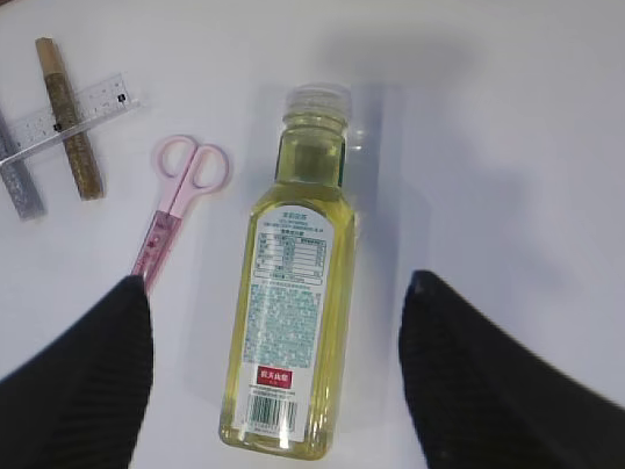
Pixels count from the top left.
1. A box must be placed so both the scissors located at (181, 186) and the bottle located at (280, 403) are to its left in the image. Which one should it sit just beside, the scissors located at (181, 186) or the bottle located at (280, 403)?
the bottle
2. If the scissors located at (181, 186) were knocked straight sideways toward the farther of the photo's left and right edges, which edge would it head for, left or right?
right
